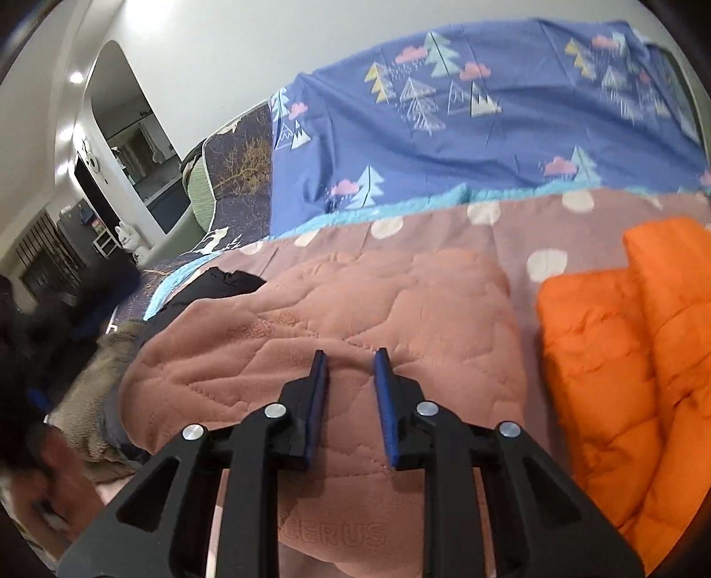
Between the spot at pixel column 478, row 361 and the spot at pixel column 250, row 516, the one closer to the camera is the spot at pixel column 250, row 516.
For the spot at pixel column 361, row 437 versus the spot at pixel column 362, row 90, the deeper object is the spot at pixel column 362, row 90.
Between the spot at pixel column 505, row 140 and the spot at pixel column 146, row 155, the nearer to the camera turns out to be the spot at pixel column 505, row 140.
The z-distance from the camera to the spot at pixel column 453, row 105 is 541 mm.
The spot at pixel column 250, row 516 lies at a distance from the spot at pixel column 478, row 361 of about 114 mm.
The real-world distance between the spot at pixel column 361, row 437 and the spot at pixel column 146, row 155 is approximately 4145 mm.
